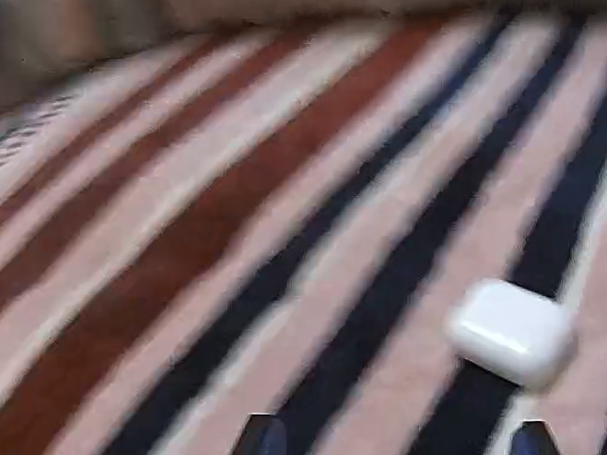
To slide the white case seen at x=510, y=345 toward the centre of the photo, which side of it should you push on, right or left?
=> Right.
If the arm reached for the image centre instead of the white case seen at x=510, y=345, which way would it need to shift to reach the white case seen at x=510, y=345, left or right?
=> Right.
